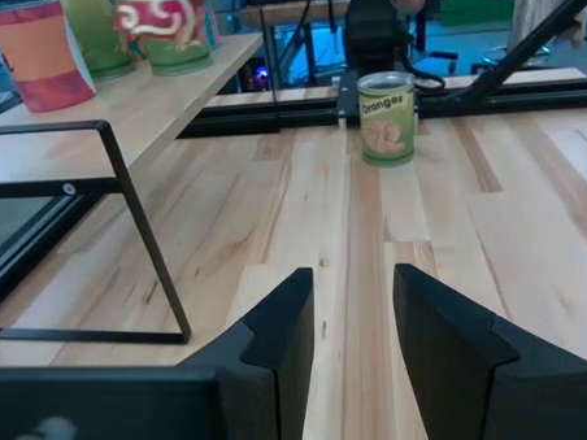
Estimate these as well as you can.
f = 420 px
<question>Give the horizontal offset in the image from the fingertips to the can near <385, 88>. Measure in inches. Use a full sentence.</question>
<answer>For the fingers to line up with the can near <385, 88>, the hand should shift 3 inches right.</answer>
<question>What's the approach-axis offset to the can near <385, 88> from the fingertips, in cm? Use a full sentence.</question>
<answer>To be level with the can near <385, 88>, the gripper must still advance 41 centimeters.</answer>
